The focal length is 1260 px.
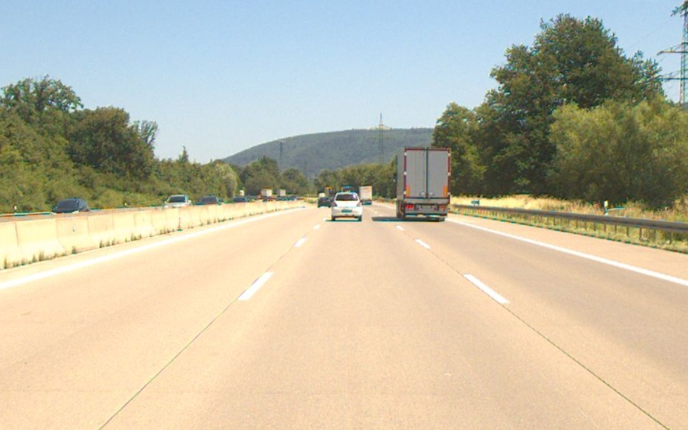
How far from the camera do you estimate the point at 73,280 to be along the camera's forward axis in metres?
21.3

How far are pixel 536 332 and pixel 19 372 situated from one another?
583 cm

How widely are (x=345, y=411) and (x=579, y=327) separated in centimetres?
626

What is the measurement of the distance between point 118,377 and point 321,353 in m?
2.24

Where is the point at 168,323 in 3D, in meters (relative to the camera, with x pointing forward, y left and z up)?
(14.57, 2.02, -1.19)

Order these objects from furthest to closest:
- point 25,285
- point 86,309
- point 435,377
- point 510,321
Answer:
point 25,285 → point 86,309 → point 510,321 → point 435,377

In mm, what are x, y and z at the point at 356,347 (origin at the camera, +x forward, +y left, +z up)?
(12370, -130, -1237)

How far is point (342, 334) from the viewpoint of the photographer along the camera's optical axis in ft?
44.5

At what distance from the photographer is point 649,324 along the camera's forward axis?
14.8 m

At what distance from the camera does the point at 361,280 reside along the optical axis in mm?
21820

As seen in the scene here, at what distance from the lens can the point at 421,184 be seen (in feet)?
226

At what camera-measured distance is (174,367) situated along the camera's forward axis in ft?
36.0

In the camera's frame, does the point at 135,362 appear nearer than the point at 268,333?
Yes

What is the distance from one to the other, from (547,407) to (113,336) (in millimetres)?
5776

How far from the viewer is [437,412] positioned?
8.77m

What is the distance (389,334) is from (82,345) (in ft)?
10.8

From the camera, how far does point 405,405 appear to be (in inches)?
361

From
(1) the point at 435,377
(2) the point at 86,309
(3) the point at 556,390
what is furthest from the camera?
(2) the point at 86,309

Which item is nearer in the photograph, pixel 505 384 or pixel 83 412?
pixel 83 412

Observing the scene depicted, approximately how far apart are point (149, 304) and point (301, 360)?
5.94 meters

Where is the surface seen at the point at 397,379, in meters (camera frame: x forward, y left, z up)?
(10.30, -0.44, -1.28)

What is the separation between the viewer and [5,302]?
17.0 metres

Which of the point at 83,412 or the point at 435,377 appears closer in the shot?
the point at 83,412
